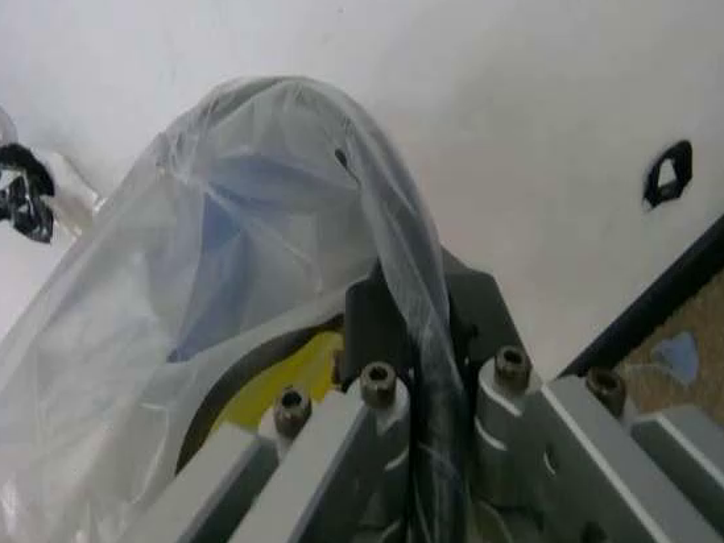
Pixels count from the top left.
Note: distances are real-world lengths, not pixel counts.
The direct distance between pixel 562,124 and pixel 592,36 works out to 6.2 centimetres.
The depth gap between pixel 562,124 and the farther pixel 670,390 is 8.8 centimetres.
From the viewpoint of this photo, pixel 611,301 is 51.4 centimetres away.
